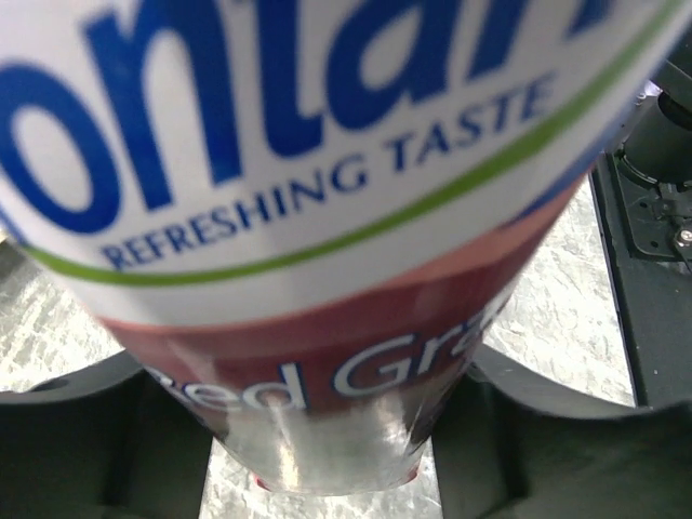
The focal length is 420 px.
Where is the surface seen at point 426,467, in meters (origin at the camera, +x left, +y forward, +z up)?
(-0.050, 0.257, -0.125)

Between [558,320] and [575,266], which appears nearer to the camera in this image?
[558,320]

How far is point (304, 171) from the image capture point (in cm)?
4.1

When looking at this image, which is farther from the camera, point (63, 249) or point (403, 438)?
point (403, 438)

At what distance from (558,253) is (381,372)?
1.051ft

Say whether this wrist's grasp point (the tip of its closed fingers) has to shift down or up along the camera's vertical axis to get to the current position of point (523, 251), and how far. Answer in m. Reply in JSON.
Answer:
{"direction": "up", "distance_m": 0.019}

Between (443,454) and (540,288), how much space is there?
24.6 centimetres

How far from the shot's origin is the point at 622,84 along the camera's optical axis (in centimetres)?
4.1

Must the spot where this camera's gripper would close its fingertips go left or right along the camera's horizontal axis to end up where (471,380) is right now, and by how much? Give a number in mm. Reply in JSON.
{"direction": "right", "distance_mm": 32}

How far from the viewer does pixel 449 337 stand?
0.204ft

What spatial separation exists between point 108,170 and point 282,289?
2.2 cm

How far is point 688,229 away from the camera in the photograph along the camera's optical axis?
33.3 cm

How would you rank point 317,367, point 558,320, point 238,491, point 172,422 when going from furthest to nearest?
1. point 558,320
2. point 238,491
3. point 172,422
4. point 317,367

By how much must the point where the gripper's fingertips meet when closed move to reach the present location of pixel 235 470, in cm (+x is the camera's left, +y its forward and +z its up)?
(6.1, 10.9, -11.1)

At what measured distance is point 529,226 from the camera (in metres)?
0.05

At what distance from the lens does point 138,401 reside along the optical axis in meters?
0.08

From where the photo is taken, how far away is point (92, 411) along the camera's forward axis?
6.5cm

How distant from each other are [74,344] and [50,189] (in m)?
0.32

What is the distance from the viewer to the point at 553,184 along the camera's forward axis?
4.5 centimetres

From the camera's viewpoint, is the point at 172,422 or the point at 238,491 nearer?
the point at 172,422

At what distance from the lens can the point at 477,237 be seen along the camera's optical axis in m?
0.05

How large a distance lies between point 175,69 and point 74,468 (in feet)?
0.19

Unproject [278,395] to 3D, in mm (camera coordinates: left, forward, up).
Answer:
(11, 68, -21)

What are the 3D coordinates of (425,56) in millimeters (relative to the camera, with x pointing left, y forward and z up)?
(-7, 37, 18)

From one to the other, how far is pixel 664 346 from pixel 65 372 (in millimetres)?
421

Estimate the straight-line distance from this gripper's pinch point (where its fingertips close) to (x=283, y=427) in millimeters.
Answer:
71

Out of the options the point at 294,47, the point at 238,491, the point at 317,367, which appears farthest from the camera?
the point at 238,491
